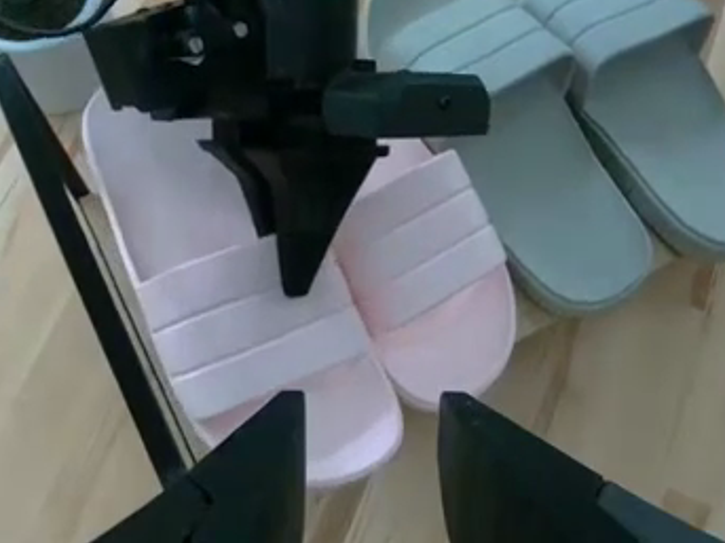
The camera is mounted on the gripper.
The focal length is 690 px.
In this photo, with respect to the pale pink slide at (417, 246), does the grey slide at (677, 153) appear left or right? Right
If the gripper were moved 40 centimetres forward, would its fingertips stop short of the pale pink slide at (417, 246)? No
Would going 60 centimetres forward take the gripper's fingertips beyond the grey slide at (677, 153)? Yes
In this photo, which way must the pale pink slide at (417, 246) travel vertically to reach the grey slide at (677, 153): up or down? Up
